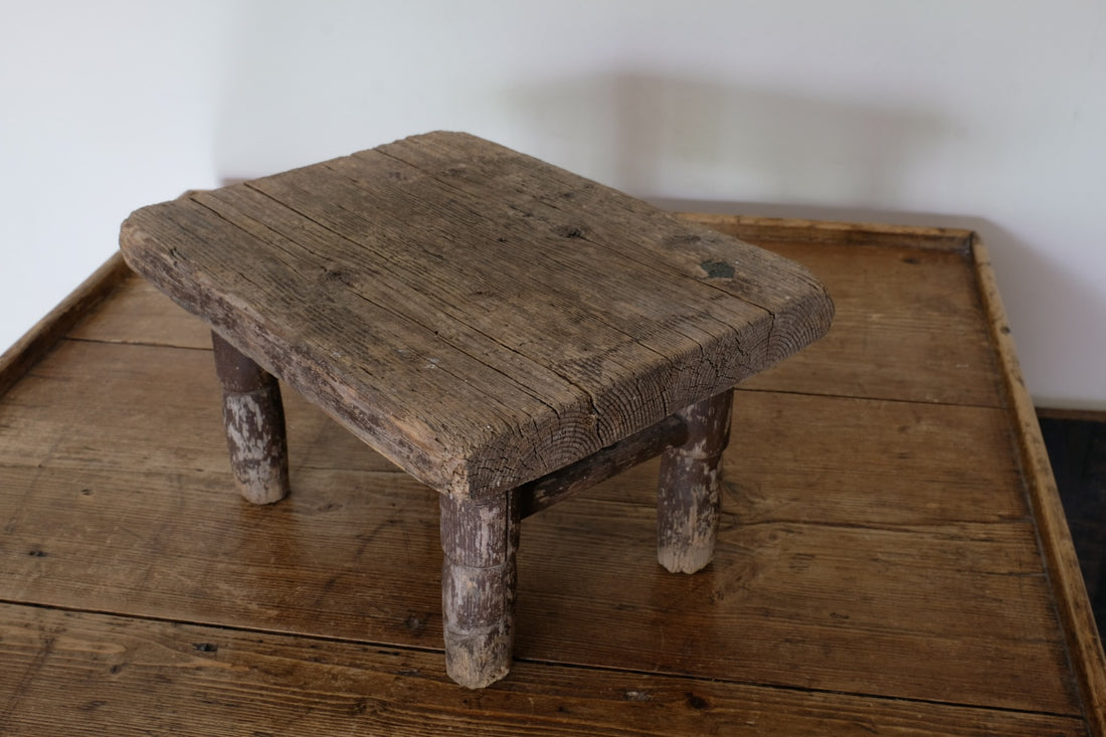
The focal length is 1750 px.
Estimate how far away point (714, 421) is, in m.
1.025
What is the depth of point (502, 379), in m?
0.907
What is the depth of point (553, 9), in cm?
136.9
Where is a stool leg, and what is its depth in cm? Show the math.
Location: (479, 585)
Endpoints: (477, 688), (482, 499)
Span in pixels = sqrt((482 - 477)**2 + (688 - 499)**2) = 189 px
Physical span ~ 10.5 cm
Distance = focal length * physical span / span in pixels = 1750 * 10.5 / 189 = 97.2 cm
